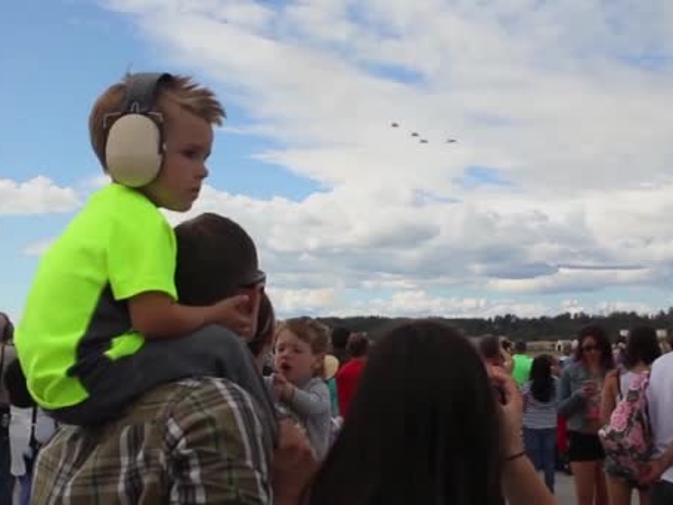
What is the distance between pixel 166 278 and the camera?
2.02m

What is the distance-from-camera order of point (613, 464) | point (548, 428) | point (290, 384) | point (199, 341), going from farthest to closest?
1. point (548, 428)
2. point (613, 464)
3. point (290, 384)
4. point (199, 341)

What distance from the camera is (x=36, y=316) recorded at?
2096mm

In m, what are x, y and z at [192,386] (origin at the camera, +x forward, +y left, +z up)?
(1.92, 0.27, -0.25)

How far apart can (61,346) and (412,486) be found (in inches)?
30.4

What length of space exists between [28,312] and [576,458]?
8.85m

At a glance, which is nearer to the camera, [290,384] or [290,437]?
[290,437]

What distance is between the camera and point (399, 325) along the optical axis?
232cm

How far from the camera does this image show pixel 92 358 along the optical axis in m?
2.01

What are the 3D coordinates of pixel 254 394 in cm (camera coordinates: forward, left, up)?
(203, 16, -28)

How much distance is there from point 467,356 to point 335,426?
10.5 ft

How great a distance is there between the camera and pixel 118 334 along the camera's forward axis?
6.69 ft

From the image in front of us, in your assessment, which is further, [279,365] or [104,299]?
[279,365]

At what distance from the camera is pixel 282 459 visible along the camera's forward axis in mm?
2115

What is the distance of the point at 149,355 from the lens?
6.52 feet

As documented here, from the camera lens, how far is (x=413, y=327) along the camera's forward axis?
7.52 ft

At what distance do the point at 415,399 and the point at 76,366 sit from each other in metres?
0.70

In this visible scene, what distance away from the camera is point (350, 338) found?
10818 mm

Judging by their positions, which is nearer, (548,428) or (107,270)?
(107,270)

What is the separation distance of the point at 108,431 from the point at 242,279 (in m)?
0.43

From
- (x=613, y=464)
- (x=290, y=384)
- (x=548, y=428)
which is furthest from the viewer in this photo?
(x=548, y=428)

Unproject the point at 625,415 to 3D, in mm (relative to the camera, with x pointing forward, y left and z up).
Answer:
(7394, -2047, -1158)

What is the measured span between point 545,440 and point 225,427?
1050cm
